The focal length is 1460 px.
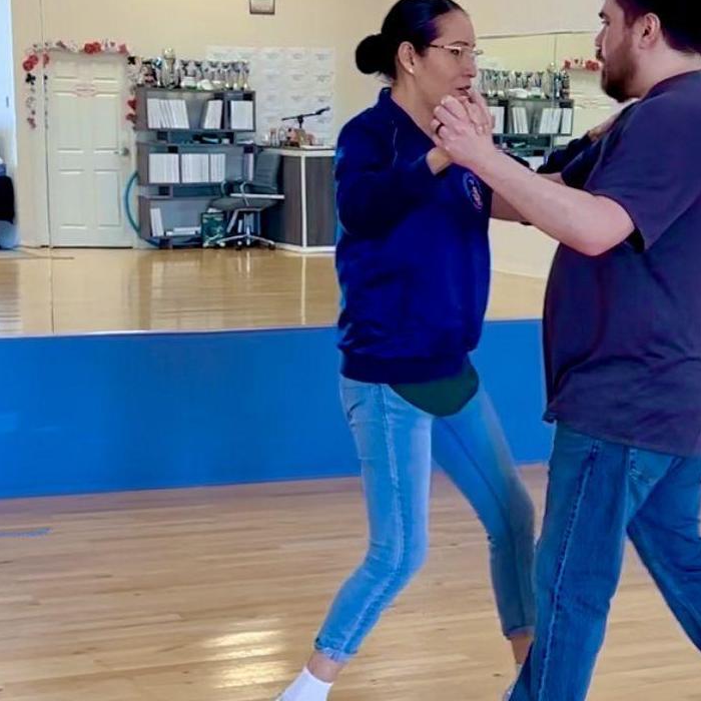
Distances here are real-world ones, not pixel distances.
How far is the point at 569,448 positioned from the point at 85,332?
3082mm

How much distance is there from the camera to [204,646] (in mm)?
3779

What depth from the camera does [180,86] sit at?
546 centimetres

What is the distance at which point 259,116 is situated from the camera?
559cm

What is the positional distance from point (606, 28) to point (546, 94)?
3.52 meters

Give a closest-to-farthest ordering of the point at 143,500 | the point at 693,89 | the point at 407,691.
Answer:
the point at 693,89
the point at 407,691
the point at 143,500

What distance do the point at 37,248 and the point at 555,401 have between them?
3.13 meters

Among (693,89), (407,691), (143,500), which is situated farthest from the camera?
(143,500)

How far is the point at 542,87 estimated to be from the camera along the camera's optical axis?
20.1 ft

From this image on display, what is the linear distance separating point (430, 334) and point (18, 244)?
9.79ft

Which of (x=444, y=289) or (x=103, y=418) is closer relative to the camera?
(x=444, y=289)

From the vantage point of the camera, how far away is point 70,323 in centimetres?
545

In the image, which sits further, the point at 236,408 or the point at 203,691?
the point at 236,408

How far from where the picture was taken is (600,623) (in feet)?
9.01

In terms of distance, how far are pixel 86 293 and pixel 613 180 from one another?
129 inches

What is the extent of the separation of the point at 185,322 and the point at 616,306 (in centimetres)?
313

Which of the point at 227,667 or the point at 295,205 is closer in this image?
the point at 227,667

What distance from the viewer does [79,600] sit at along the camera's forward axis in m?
4.19

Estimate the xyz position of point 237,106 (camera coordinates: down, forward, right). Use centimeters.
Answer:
(-93, 559, -43)

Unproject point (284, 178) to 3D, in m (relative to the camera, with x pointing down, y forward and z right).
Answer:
(-0.66, 5.63, -0.25)

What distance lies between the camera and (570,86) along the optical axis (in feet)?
20.5

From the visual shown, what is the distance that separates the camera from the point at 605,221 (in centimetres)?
245

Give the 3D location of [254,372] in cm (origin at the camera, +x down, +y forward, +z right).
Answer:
(8, 561, -37)
